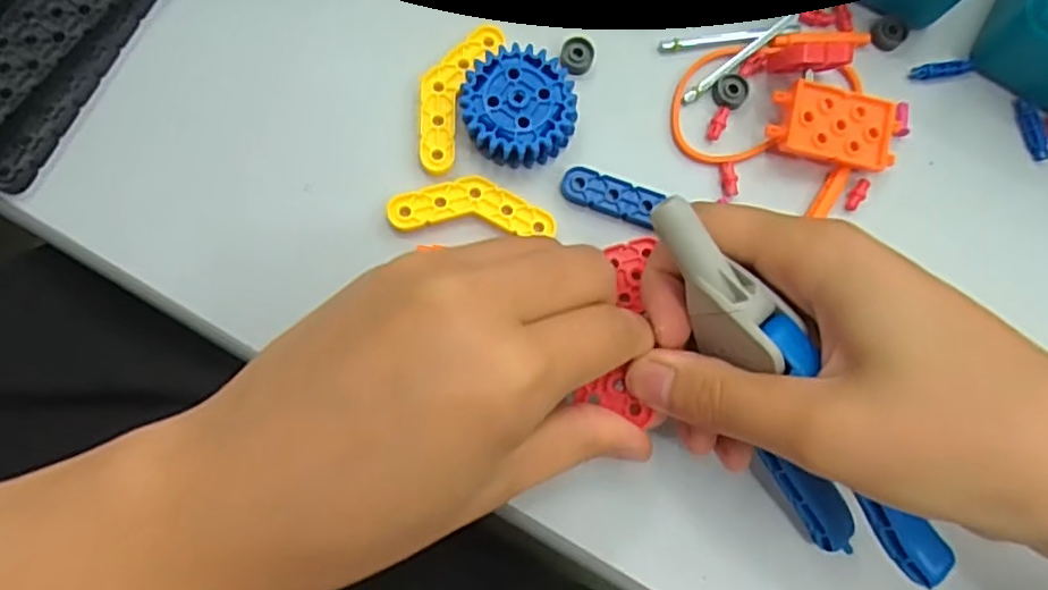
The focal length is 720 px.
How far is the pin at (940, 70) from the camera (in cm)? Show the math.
Opposite edges: (907, 74), (974, 66)
Actual size ~ 2.6 cm
Size in pixels = sqrt((974 - 907)**2 + (74 - 66)**2) = 67 px
Distance from the camera = focal length * actual size / size in pixels = 720 * 2.6 / 67 = 27.9 cm
